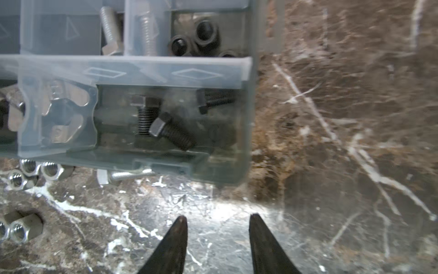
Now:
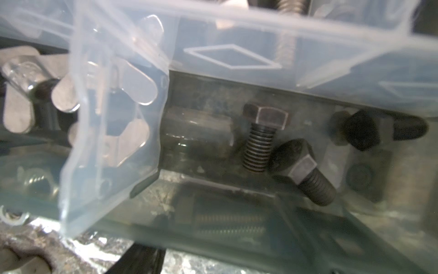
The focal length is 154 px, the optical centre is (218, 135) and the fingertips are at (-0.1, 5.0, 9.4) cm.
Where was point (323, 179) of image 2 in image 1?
[178, 132]
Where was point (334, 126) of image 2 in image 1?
[196, 100]
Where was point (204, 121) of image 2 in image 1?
[121, 110]
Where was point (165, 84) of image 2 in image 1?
[93, 92]
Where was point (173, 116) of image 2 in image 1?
[103, 111]
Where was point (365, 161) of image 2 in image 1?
[220, 119]
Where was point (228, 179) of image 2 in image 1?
[140, 144]
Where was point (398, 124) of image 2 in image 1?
[207, 95]
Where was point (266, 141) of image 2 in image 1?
[148, 115]
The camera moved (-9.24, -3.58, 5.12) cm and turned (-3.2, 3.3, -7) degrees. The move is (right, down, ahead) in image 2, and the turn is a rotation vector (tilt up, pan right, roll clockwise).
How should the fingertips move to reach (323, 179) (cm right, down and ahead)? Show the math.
In image 1: (178, 132)
Lens distortion: small
Without the rotation = (178, 132) rotated by (3.2, -3.3, 7) degrees = (169, 118)
Disparity in x = 169 - 323 = -154 px
Pixels from centre = 169 - 218 = -49 px
Depth = (focal length * move right - pixels from centre * move ahead) / disparity = (154 * (-9.24) - (-49) * 5.12) / (-154) = (-1422.96 - (-250.88)) / (-154) = -1172.08 / (-154) = 7.6 cm
Right of the camera ~ 5.2 cm
Down from the camera ~ 2.0 cm
Offset = (right, down, depth) - fingertips = (5.2, 2.0, 7.6) - (-0.1, 5.0, 9.4) = (5.3, -3.0, -1.8) cm
Between the fingers? no
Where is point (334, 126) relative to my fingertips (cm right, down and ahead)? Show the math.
In image 1: (196, 100)
Lens distortion: small
Without the rotation = (196, 100) rotated by (3.2, -3.3, 7) degrees = (192, 87)
Disparity in x = 192 - 334 = -142 px
Pixels from centre = 192 - 218 = -26 px
Depth = (focal length * move right - pixels from centre * move ahead) / disparity = (154 * (-9.24) - (-26) * 5.12) / (-142) = (-1422.96 - (-133.12)) / (-142) = -1289.84 / (-142) = 9.1 cm
Right of the camera = (x - centre x) * depth / focal length = (334 - 218) * 9.1 / 154 = 6.9 cm
Down from the camera = (y - centre y) * depth / focal length = (126 - 135) * 9.1 / 154 = -0.5 cm
Offset = (right, down, depth) - fingertips = (6.9, -0.5, 9.1) - (-0.1, 5.0, 9.4) = (7.0, -5.5, -0.3) cm
Between the fingers? no
